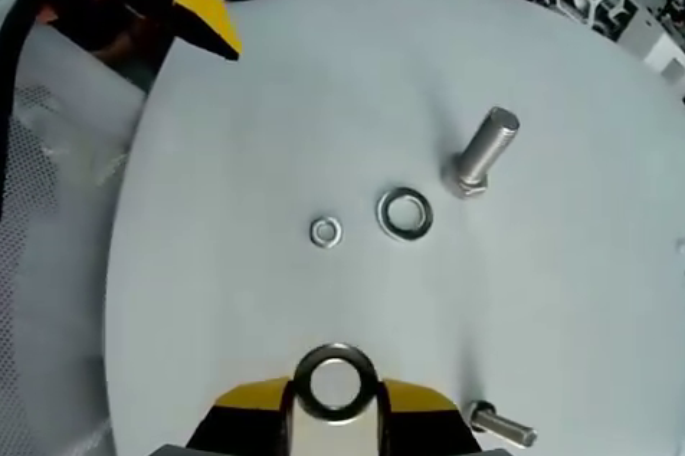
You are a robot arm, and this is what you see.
How far into the scene is the small washer at x=399, y=193, counting from the camera?
=> 0.18 m
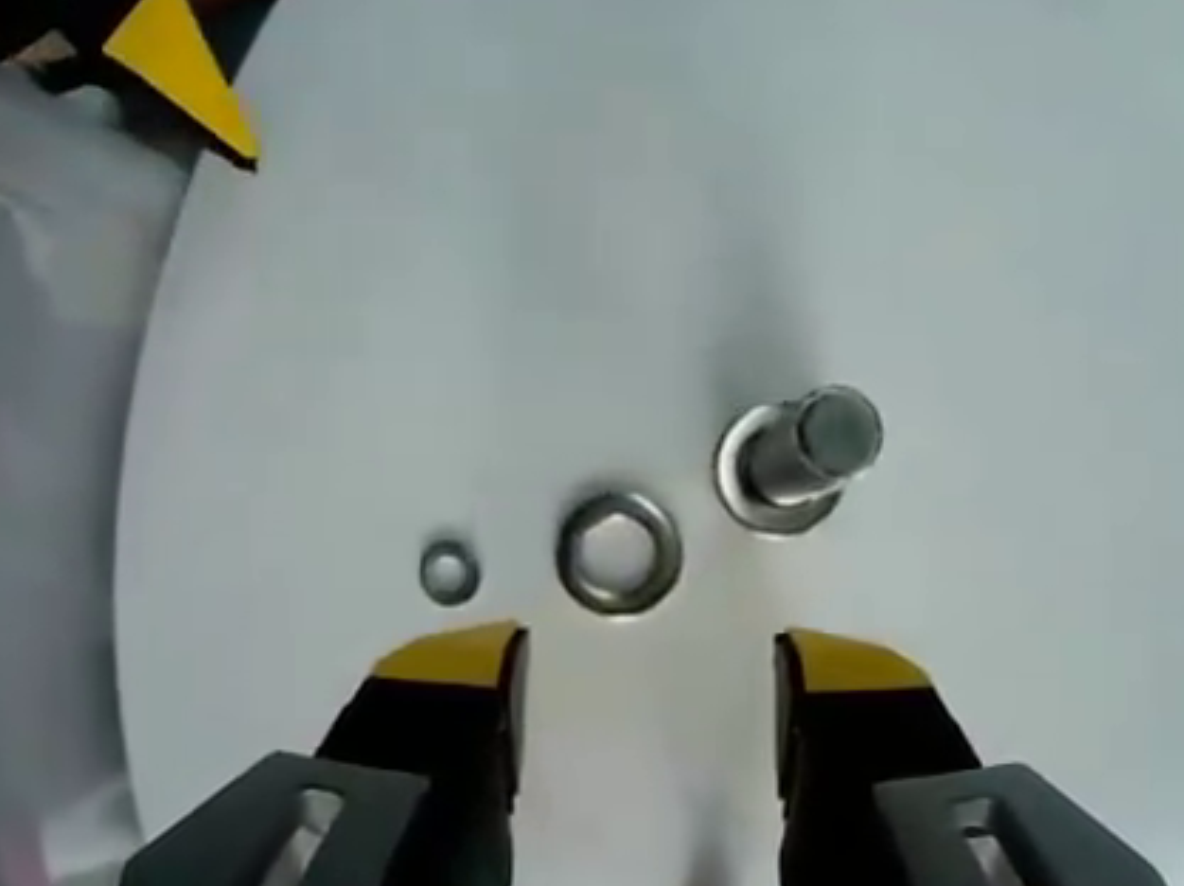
How far into the scene is the small washer at x=611, y=600, counting from the camera?
=> 0.16 m
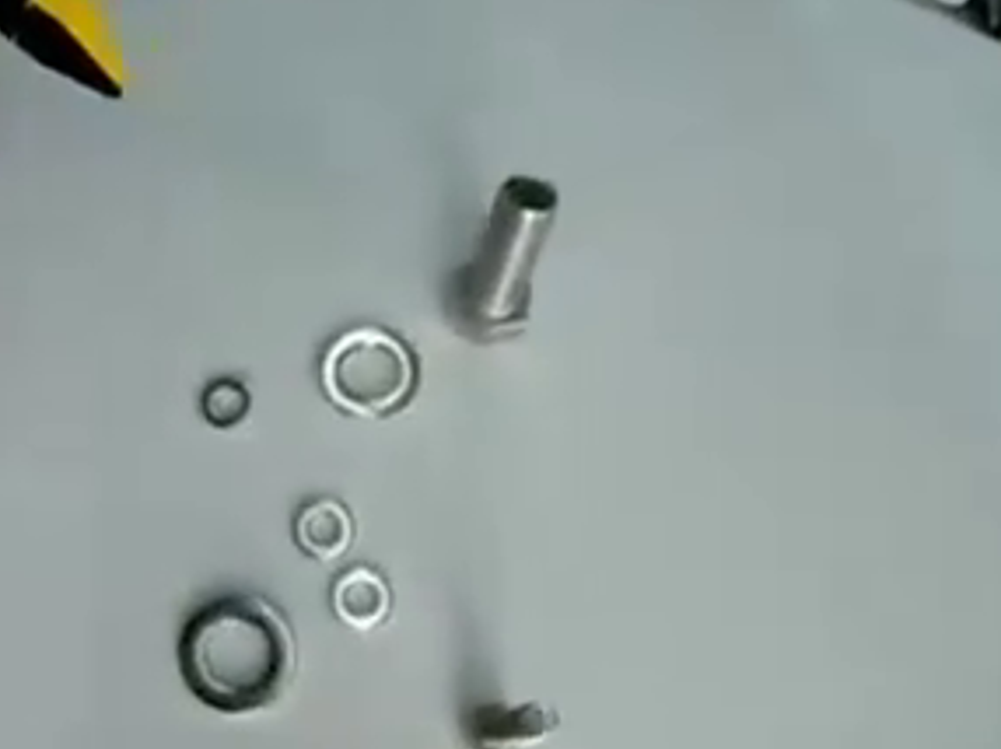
How far into the scene is the small washer at x=365, y=341, counting from the camera?
=> 0.26 m
